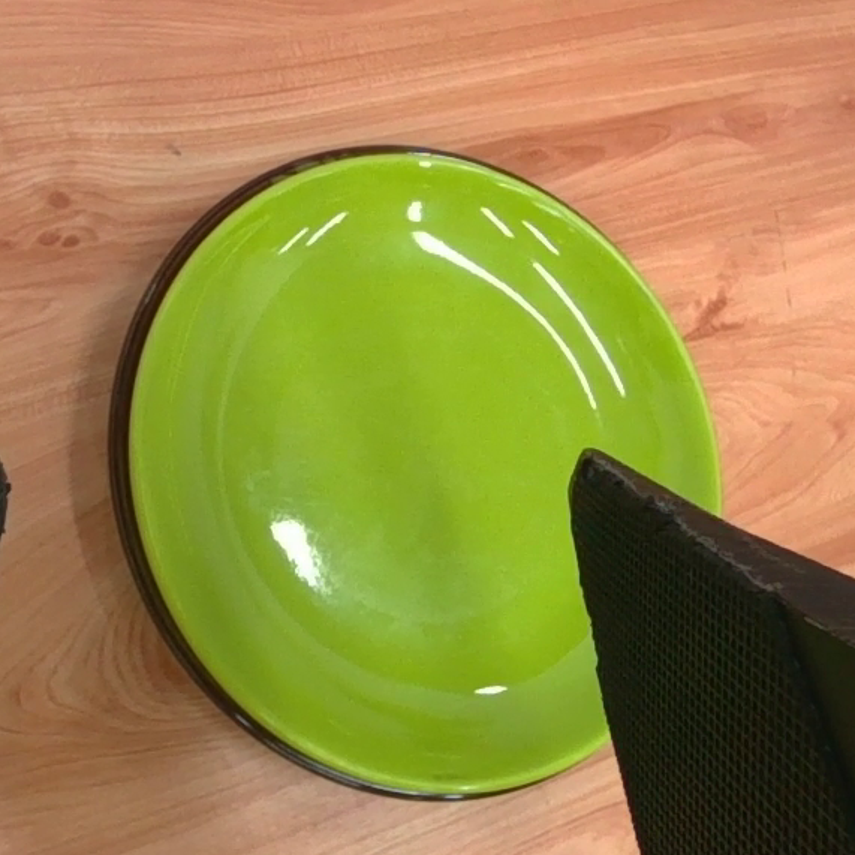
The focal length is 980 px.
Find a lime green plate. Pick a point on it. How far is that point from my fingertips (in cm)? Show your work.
Where the fingertips would meet: pixel (284, 475), depth ≈ 14.9 cm
Lime green plate: pixel (405, 336), depth ≈ 25.2 cm
Forward = object depth - fingertip depth = 25.2 - 14.9 = 10.3 cm
Right of the fingertips ≈ 3.1 cm
Down from the fingertips ≈ -2.3 cm
Distance = sqrt(forward^2 + right^2 + down^2) = sqrt(10.3^2 + 3.1^2 + (-2.3)^2) = 11.0 cm
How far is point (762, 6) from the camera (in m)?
0.338
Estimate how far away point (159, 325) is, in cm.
21.8
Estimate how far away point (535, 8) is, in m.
0.308
